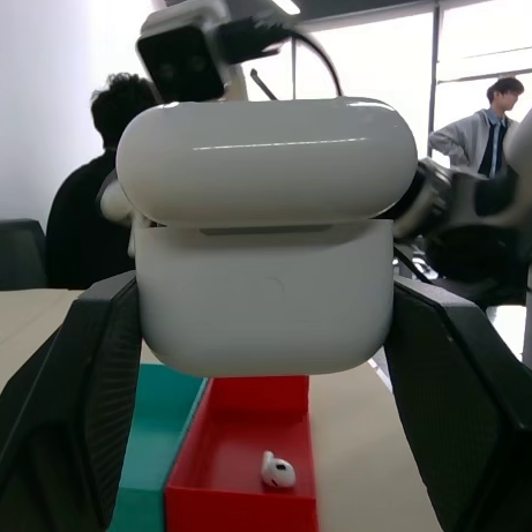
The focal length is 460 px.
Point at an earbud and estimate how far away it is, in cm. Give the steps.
Location: (278, 474)
Edges: (261, 469), (293, 469)
Span in pixels = 293 - 261 = 32 px
True span ~ 2.2 cm
Depth = focal length * true span / span in pixels = 460 * 2.2 / 32 = 31.6 cm
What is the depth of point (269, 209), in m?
0.08
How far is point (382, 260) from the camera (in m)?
0.09
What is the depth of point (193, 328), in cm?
8.7
